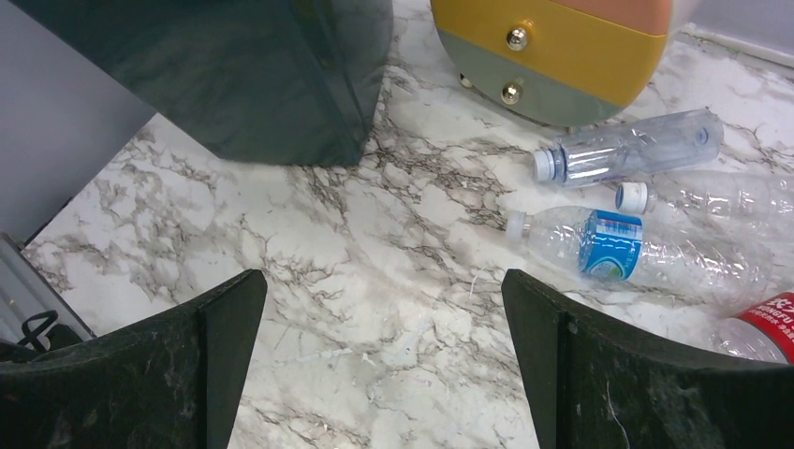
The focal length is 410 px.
Looking at this image, would you say the blue label at x=610, y=247 sits more than 400 mm from the gripper's fingertips in a direct line? Answer yes or no.
Answer: no
right or left: which way should the white bottle cap at x=632, y=191 be moved, in this photo, to come into line with the gripper?
Answer: left
do the fingertips overshoot the white bottle cap at x=632, y=191 when the gripper goes 300 mm forward? Answer yes or no.
Answer: yes
